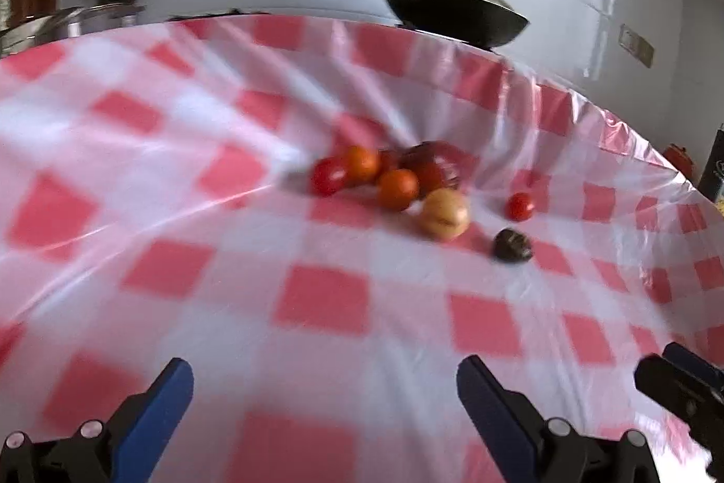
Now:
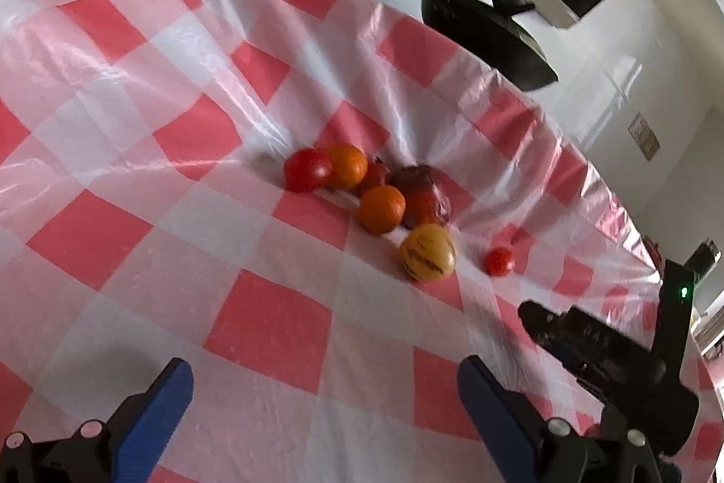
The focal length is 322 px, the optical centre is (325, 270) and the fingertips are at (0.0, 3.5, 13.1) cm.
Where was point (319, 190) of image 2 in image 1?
[343, 189]
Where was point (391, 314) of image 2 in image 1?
[421, 269]
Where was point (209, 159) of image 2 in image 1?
[247, 190]
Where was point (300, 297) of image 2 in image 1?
[341, 273]
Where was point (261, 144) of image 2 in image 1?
[285, 167]
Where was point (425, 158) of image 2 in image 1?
[424, 136]
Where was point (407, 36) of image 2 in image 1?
[370, 40]
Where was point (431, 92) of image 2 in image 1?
[408, 79]
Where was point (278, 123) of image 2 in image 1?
[293, 146]
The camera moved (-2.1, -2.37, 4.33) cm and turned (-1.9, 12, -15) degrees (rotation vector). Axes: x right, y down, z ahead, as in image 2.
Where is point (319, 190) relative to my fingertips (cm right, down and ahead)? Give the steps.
Same point in image 1: (343, 189)
Lens distortion: small
Corrected for the turn = (343, 189) rotated by (1.9, -12, 15) degrees = (298, 176)
Disparity in x = 298 - 319 = -21 px
Pixels from centre = 298 - 325 = -27 px
Depth = (focal length * move right - pixels from centre * move ahead) / disparity = (322 * (-2.1) - (-27) * 4.33) / (-21) = (-676.2 - (-116.91)) / (-21) = -559.29 / (-21) = 26.6 cm
Right of the camera ≈ -0.5 cm
Down from the camera ≈ -6.8 cm
Offset = (right, down, depth) - fingertips = (-0.5, -6.8, 26.6) - (0.0, 3.5, 13.1) = (-0.5, -10.3, 13.5) cm
Would closing now pinch that exact spot? no
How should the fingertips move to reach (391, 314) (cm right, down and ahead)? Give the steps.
Same point in image 1: (421, 269)
Lens distortion: small
Corrected for the turn = (421, 269) rotated by (1.9, -12, 15) degrees = (350, 274)
Disparity in x = 350 - 391 = -41 px
Pixels from centre = 350 - 325 = 25 px
Depth = (focal length * move right - pixels from centre * move ahead) / disparity = (322 * (-2.1) - 25 * 4.33) / (-41) = (-676.2 - 108.25) / (-41) = -784.45 / (-41) = 19.1 cm
Right of the camera = (x - centre x) * depth / focal length = (391 - 325) * 19.1 / 322 = 3.9 cm
Down from the camera = (y - centre y) * depth / focal length = (314 - 270) * 19.1 / 322 = 2.6 cm
Offset = (right, down, depth) - fingertips = (3.9, 2.6, 19.1) - (0.0, 3.5, 13.1) = (3.9, -0.9, 6.0) cm
Would closing now pinch that exact spot? no
